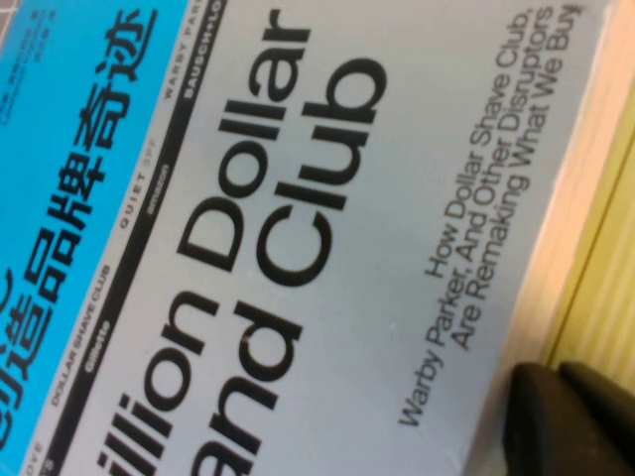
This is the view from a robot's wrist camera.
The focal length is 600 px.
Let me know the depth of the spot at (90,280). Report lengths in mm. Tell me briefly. Along the camera's viewing axis, the spot at (90,280) is 184 millimeters out.
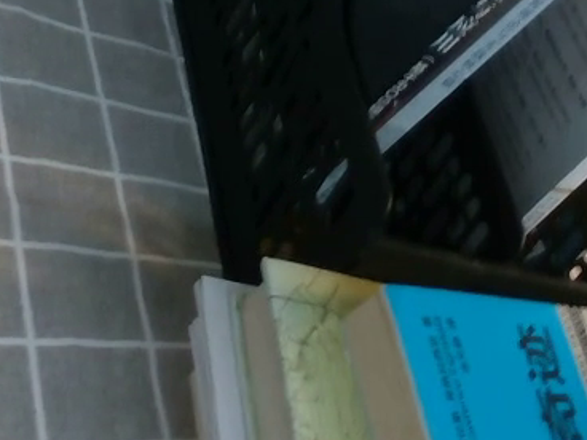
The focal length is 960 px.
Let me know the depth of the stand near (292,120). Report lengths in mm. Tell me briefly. Along the camera's viewing axis, the stand near (292,120) is 416 millimeters out.
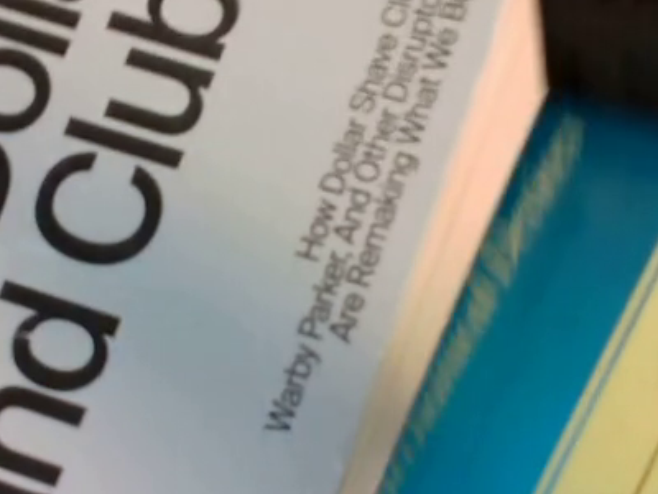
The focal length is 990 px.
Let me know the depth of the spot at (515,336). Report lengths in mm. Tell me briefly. Along the camera's viewing axis, the spot at (515,336) is 197 millimeters out.
